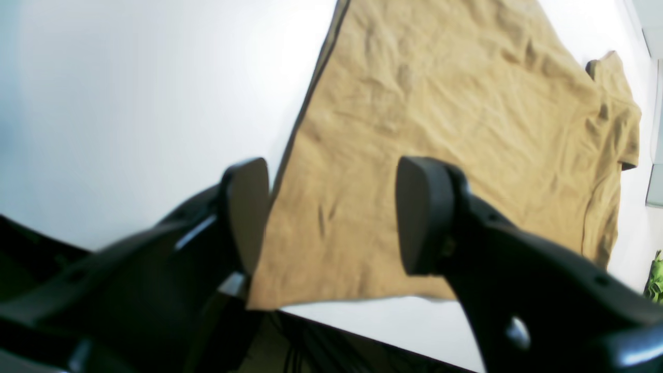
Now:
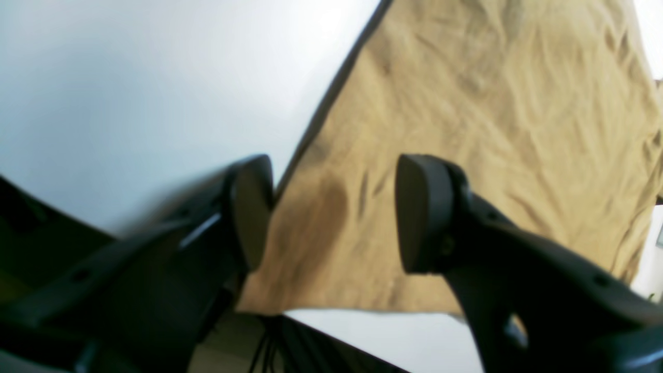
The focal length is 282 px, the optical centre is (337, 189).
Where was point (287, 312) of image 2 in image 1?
[282, 308]
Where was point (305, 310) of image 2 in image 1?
[295, 305]
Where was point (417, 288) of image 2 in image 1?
[379, 277]
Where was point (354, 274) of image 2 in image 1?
[327, 276]
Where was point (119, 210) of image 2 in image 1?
hidden
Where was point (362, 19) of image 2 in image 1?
[293, 116]
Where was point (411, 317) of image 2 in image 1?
[382, 301]
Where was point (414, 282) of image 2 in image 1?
[377, 273]
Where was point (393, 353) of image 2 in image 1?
[376, 331]
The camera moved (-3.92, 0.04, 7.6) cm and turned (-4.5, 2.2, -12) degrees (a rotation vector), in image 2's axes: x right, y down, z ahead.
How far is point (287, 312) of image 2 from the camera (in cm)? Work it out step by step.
In image 1: (282, 308)
Lens distortion: small
Without the rotation = (282, 308) rotated by (4.5, -2.2, 12) degrees = (251, 269)
Disparity in y = 269 − 312 = -43 px
Pixels from centre = 269 − 189 = 80 px
Depth = (focal length × move down − pixels from centre × move ahead) / disparity = (282 × 0.04 − 80 × 7.6) / (-43) = (11.28 − 608) / (-43) = -596.72 / (-43) = 13.9 cm
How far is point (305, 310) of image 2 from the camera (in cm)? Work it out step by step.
In image 1: (295, 305)
Lens distortion: small
Without the rotation = (295, 305) rotated by (4.5, -2.2, 12) degrees = (265, 269)
Disparity in y = 269 − 310 = -41 px
Pixels from centre = 269 − 189 = 80 px
Depth = (focal length × move down − pixels from centre × move ahead) / disparity = (282 × 0.04 − 80 × 7.6) / (-41) = (11.28 − 608) / (-41) = -596.72 / (-41) = 14.6 cm
